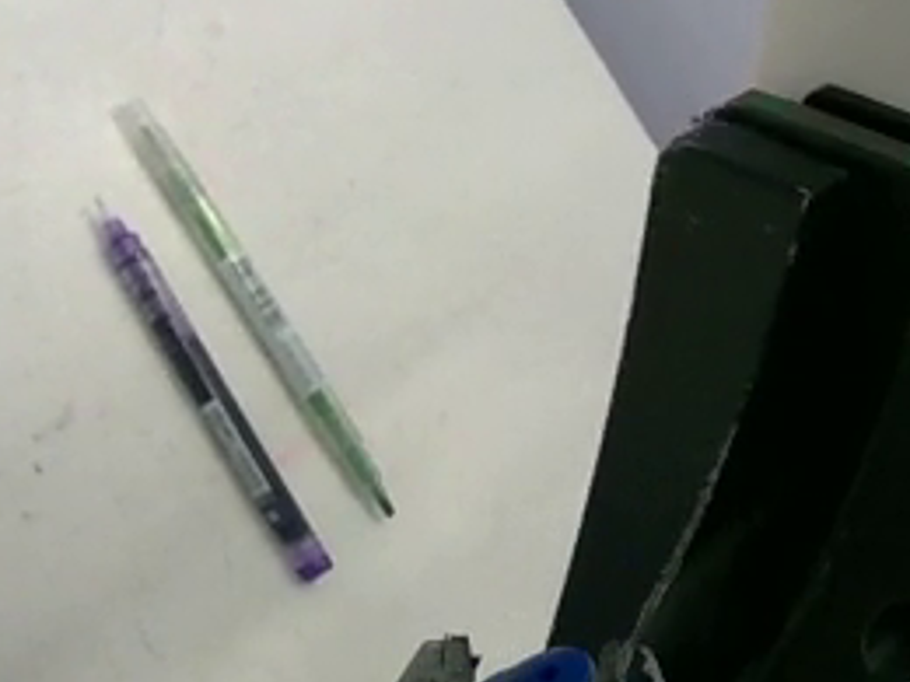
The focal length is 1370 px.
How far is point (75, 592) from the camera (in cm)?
33.3
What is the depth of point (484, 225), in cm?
53.6
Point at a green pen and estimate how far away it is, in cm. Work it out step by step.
Position in the image: (302, 375)
Edges: (126, 103), (391, 514)
Size in the image = √((391 − 126)² + (514 − 103)²) = 489 px
Actual size ≈ 14.8 cm
Distance = focal length × actual size ÷ size in the image = 1370 × 14.8 ÷ 489 = 41.5 cm
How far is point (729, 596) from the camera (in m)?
0.17
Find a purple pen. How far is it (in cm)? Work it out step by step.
Position in the image: (152, 299)
Edges: (102, 213), (316, 574)
Size in the image = √((316 − 102)² + (574 − 213)²) = 420 px
Actual size ≈ 11.8 cm
Distance = focal length × actual size ÷ size in the image = 1370 × 11.8 ÷ 420 = 38.5 cm
